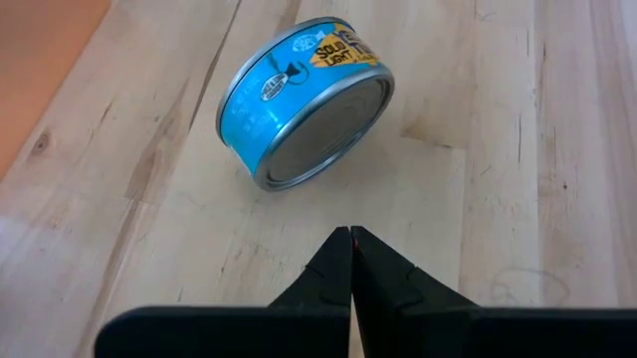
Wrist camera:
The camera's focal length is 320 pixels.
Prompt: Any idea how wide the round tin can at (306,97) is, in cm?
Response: 7.1 cm.

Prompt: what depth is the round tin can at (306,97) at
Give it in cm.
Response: 11.9 cm.

